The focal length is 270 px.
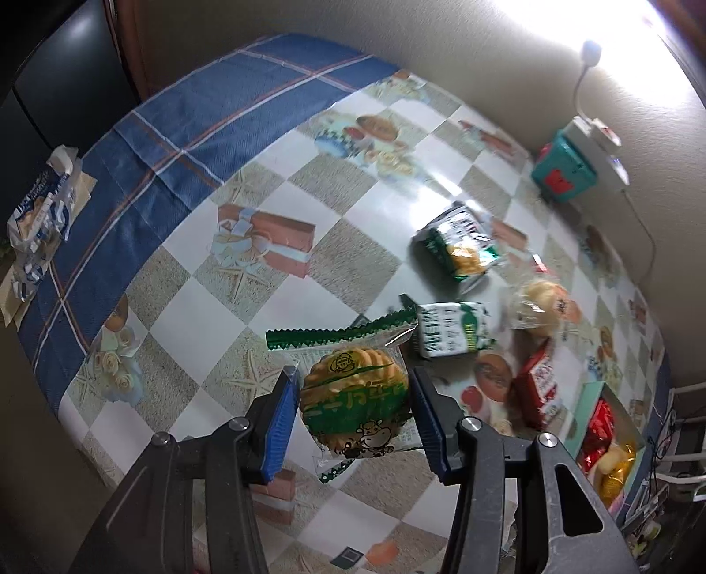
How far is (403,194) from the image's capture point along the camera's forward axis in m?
0.25

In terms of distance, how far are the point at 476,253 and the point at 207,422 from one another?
264 mm

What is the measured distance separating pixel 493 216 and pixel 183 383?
351mm

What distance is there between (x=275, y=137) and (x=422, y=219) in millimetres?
183

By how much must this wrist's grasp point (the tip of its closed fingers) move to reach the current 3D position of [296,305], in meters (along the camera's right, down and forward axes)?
(-0.043, -0.033, 0.079)

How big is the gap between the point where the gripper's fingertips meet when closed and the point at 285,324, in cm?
9.2

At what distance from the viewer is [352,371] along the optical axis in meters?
0.10

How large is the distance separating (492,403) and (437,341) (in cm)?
9.4

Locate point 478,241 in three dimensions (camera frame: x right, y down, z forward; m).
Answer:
(0.116, -0.056, 0.223)

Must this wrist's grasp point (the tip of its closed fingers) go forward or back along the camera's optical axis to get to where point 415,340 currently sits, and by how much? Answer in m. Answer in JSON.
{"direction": "forward", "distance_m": 0.074}

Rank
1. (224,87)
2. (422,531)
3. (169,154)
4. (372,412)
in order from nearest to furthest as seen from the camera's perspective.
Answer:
(372,412), (422,531), (169,154), (224,87)

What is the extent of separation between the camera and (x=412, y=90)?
0.31m

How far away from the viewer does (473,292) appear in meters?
0.24

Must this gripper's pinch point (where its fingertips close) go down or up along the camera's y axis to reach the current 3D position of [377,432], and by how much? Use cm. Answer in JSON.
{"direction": "down", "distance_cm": 2.0}

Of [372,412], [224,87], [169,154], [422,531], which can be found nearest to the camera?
[372,412]

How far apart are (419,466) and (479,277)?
0.17 meters

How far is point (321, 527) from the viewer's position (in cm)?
16.5

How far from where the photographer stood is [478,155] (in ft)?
0.97

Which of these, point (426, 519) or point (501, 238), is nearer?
point (426, 519)

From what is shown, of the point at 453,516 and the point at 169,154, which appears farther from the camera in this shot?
the point at 169,154

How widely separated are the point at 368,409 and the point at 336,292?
0.410 ft

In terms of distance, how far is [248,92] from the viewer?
0.876 feet

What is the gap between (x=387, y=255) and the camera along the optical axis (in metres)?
0.23

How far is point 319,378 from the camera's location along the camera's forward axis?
10.6 cm

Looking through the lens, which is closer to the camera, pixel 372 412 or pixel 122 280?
pixel 372 412

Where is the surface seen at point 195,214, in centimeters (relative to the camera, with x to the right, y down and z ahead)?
(-14.6, -8.2, 21.3)

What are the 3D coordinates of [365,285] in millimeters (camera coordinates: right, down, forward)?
(11, -15, 224)
